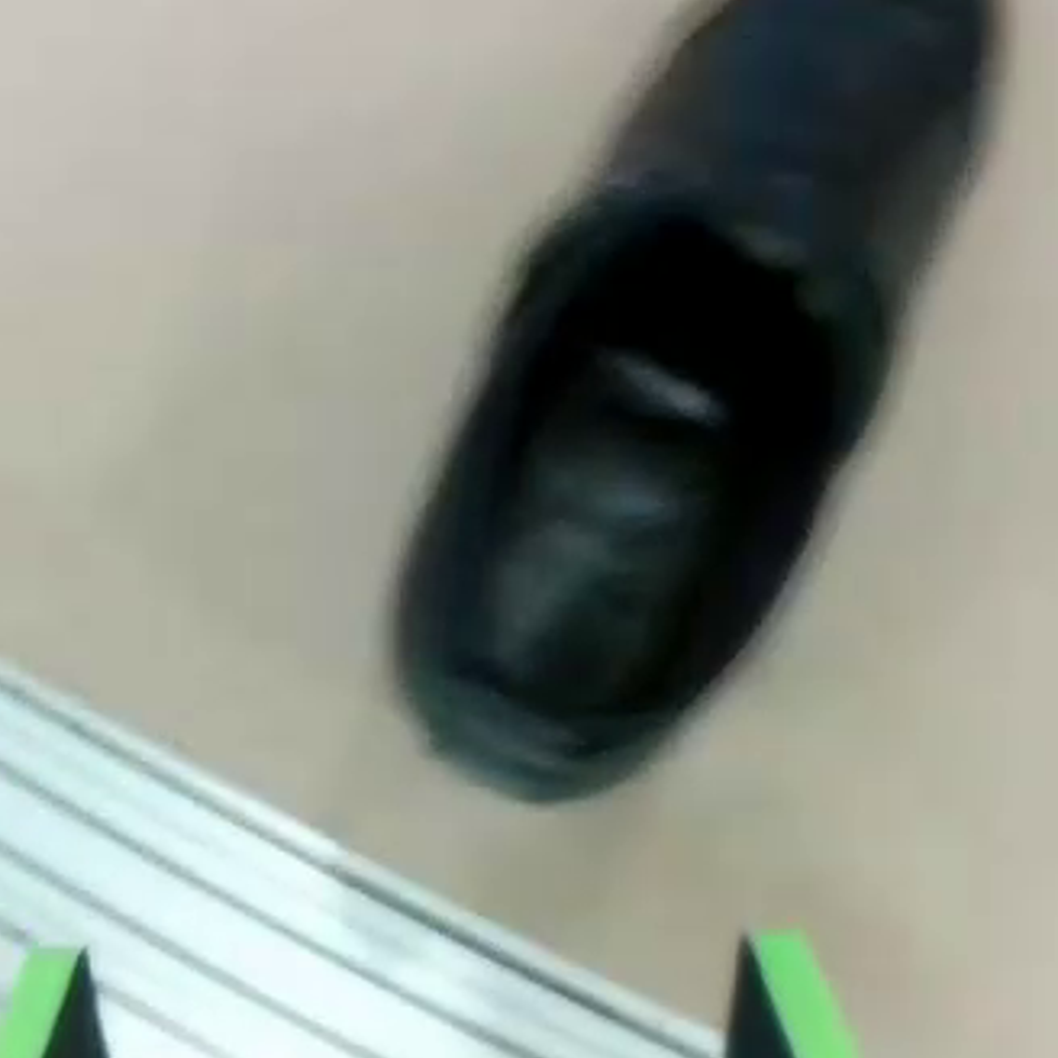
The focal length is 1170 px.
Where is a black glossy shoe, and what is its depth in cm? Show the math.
Pixel: (675, 398)
Opposite edges: (532, 249), (870, 418)
Apparent size = sqrt((870 - 532)**2 + (418 - 249)**2) = 378 px
True size ~ 7.3 cm
Depth = focal length * true size / apparent size = 1170 * 7.3 / 378 = 22.6 cm
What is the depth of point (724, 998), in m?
0.29
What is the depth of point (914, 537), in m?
0.29
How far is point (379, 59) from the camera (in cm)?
30.6
